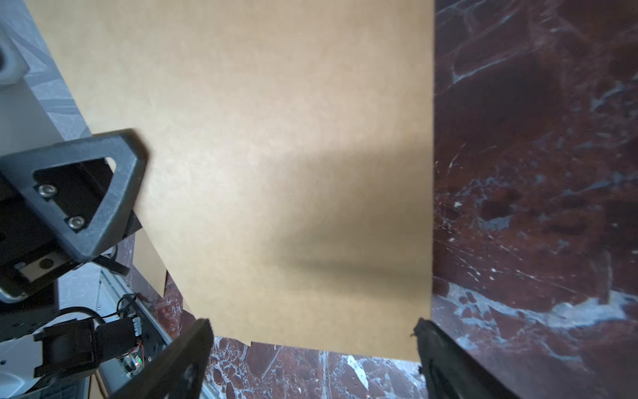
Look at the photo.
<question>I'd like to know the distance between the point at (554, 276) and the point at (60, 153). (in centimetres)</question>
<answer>29.2 centimeters.</answer>
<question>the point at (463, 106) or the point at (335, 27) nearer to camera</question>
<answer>The point at (335, 27).</answer>
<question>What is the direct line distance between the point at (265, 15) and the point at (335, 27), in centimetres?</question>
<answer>2.6 centimeters.</answer>
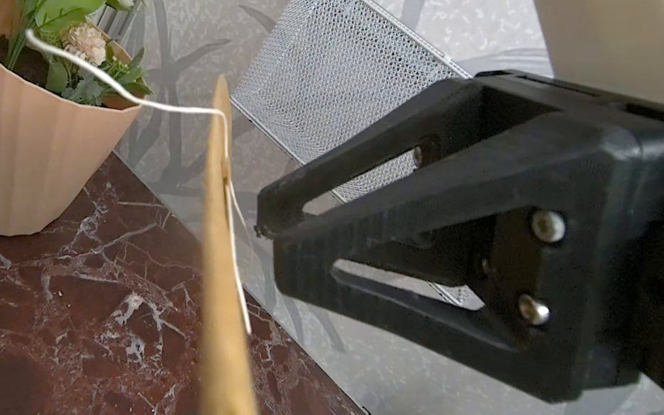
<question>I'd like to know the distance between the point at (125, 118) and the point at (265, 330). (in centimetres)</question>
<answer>33.7 centimeters.</answer>
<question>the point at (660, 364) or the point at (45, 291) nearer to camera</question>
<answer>The point at (660, 364).</answer>
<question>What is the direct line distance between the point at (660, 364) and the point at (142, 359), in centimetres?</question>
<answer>43.6 centimeters.</answer>
